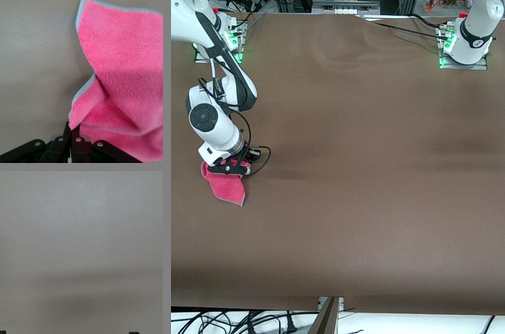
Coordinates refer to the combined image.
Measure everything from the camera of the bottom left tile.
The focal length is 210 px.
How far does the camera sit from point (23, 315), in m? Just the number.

0.600

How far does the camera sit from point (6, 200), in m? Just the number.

0.553

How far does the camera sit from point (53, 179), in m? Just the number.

0.541

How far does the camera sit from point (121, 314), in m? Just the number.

0.589

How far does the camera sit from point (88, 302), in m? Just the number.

0.588

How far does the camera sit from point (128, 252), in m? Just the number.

0.562

